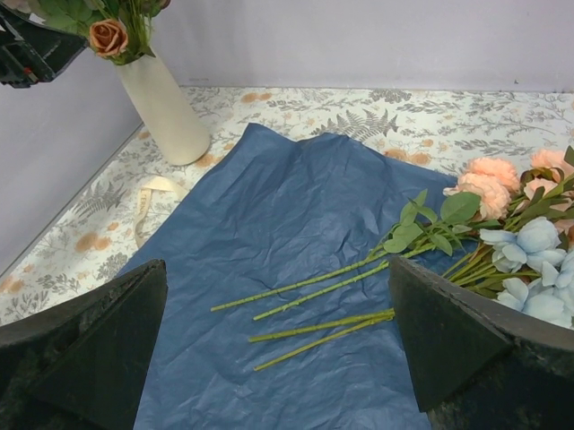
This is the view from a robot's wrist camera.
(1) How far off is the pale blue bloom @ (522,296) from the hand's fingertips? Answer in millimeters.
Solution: The pale blue bloom @ (522,296) lies roughly 334 millimeters from the fingertips.
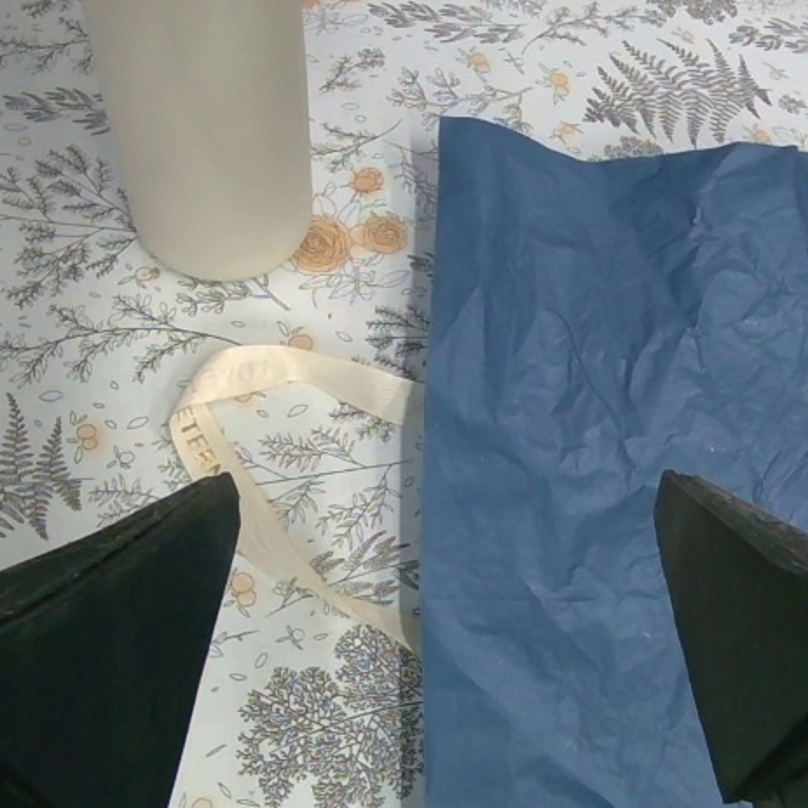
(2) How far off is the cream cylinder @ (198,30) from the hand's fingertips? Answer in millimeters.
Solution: The cream cylinder @ (198,30) lies roughly 209 millimeters from the fingertips.
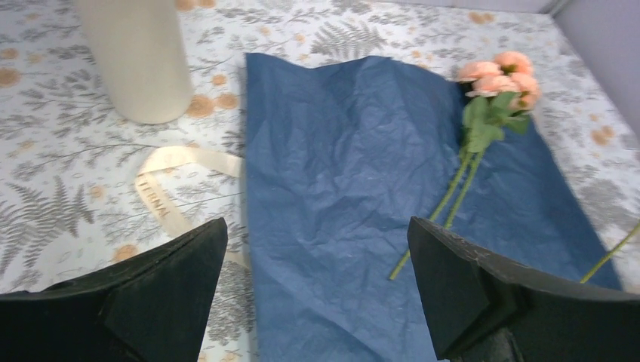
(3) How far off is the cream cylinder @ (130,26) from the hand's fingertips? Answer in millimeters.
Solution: The cream cylinder @ (130,26) lies roughly 273 millimeters from the fingertips.
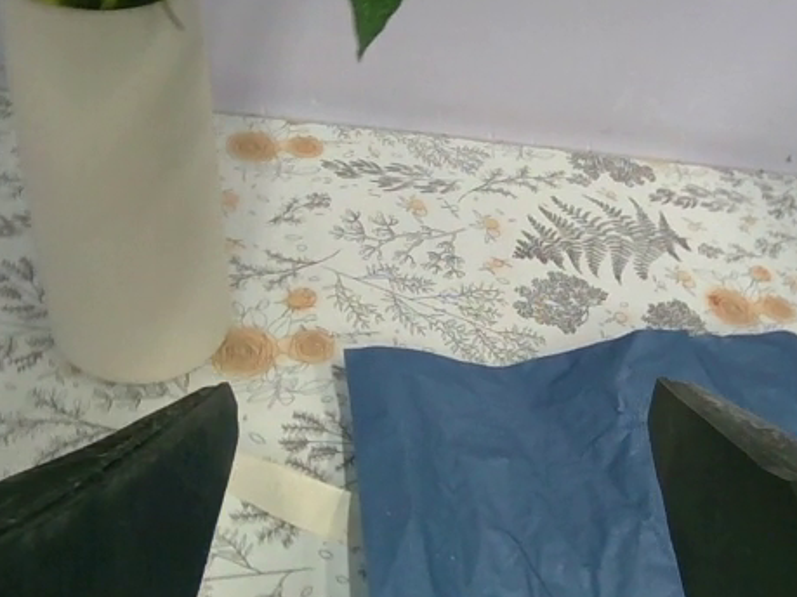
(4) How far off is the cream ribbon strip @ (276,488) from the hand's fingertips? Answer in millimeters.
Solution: The cream ribbon strip @ (276,488) lies roughly 263 millimeters from the fingertips.
